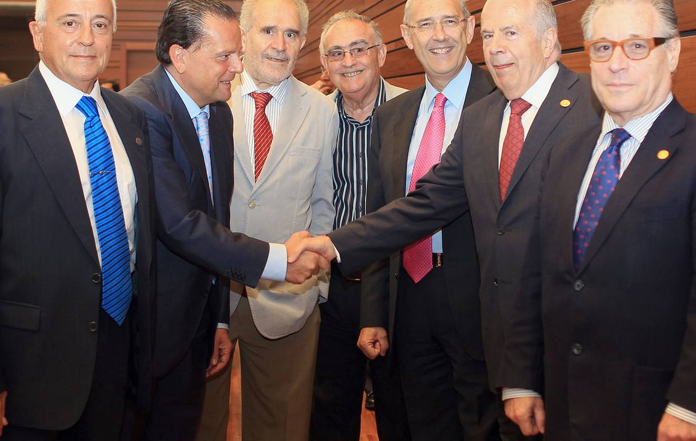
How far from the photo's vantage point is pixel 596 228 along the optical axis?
60.8 inches

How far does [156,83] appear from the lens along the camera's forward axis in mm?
2456

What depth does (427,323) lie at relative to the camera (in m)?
2.42

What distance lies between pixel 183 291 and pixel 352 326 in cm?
73

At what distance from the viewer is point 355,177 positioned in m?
2.91

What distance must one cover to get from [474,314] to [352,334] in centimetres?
69

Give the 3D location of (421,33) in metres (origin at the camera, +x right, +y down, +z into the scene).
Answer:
(0.27, -0.68, 2.65)

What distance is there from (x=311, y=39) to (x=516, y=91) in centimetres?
626

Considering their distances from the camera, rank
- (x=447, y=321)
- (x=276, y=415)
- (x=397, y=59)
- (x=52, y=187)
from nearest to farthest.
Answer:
(x=52, y=187) < (x=447, y=321) < (x=276, y=415) < (x=397, y=59)

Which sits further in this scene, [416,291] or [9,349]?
[416,291]

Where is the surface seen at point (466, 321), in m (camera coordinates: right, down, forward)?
(0.37, 0.32, 2.28)

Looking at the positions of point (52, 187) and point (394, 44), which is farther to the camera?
point (394, 44)

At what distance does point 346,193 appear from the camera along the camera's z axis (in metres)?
2.92

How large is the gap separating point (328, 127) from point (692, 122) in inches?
64.4

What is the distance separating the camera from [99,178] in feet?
6.50

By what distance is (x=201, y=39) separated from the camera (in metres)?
2.41

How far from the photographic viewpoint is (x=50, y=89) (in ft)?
6.55

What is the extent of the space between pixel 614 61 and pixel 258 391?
1854mm

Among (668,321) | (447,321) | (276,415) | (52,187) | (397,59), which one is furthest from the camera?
(397,59)

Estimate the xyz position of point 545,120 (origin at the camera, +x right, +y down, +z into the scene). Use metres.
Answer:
(0.54, -0.27, 1.98)

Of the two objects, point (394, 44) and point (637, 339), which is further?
point (394, 44)

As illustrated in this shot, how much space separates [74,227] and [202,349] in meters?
0.75

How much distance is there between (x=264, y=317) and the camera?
2708 mm
